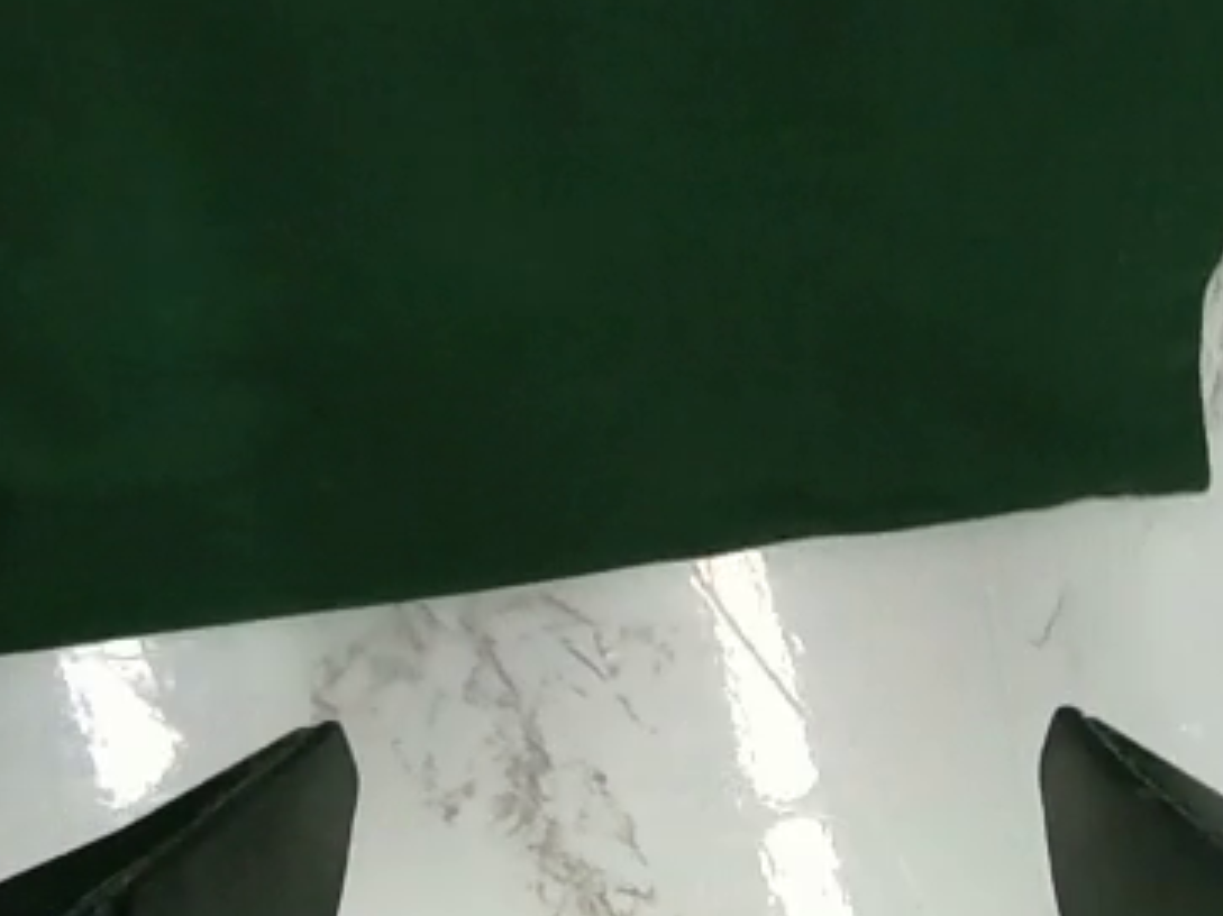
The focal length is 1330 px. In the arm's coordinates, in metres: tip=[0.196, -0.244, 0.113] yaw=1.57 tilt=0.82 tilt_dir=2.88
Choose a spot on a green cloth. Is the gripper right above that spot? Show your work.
Green cloth: at (183, 200)
Where the gripper would land: (554, 643)
Error right in the picture ≈ -0.061 m
Error up in the picture ≈ 0.077 m
Picture right, in the arm's axes = (cos(yaw), sin(yaw)) = (cos(1.57), sin(1.57)) = (0.001, 1.000)
Picture up, in the arm's axes = (-sin(yaw), cos(yaw)) = (-1.000, 0.001)
Move = error right · picture right + error up · picture up = -0.061 · (0.001, 1.000) + 0.077 · (-1.000, 0.001) = (-0.077, -0.061) m
Target = tip + move = (0.196, -0.244) + (-0.077, -0.061) = (0.119, -0.305) m
Length of the move = √((-0.077)² + (-0.061)²) = 0.098 m
Lined up (within 0.02 m)? 0.098 ≥ 0.02, so no
